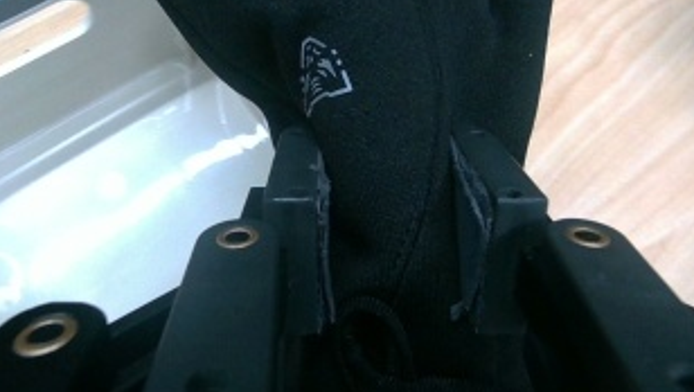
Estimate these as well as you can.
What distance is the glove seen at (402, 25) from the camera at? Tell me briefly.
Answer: The glove seen at (402, 25) has a depth from the camera of 3.6 in.
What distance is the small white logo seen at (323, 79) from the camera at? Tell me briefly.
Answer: The small white logo seen at (323, 79) has a depth from the camera of 3.7 in.
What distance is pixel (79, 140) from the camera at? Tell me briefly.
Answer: Pixel (79, 140) has a depth from the camera of 10.5 in.
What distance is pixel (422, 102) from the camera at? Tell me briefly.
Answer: Pixel (422, 102) has a depth from the camera of 3.7 in.
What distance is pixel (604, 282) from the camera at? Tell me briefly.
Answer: Pixel (604, 282) has a depth from the camera of 2.6 in.
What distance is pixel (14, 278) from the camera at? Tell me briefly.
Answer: Pixel (14, 278) has a depth from the camera of 9.5 in.
